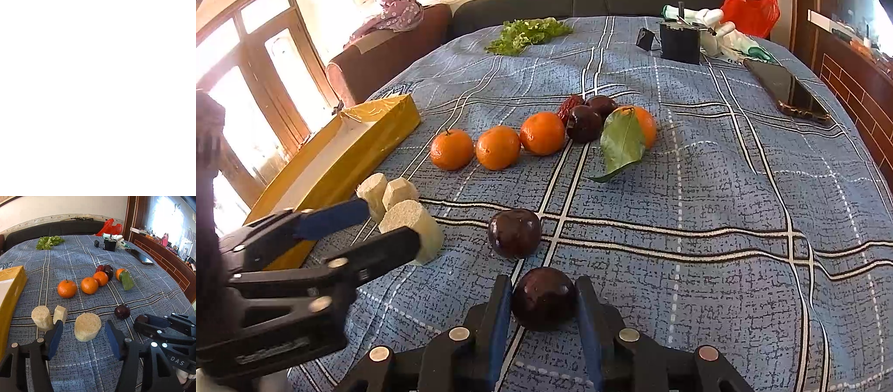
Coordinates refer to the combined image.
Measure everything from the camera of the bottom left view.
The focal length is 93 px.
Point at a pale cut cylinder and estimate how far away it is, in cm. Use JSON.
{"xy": [88, 326], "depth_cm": 11.3}
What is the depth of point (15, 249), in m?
0.383
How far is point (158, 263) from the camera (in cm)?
72.1
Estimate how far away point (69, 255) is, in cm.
29.0
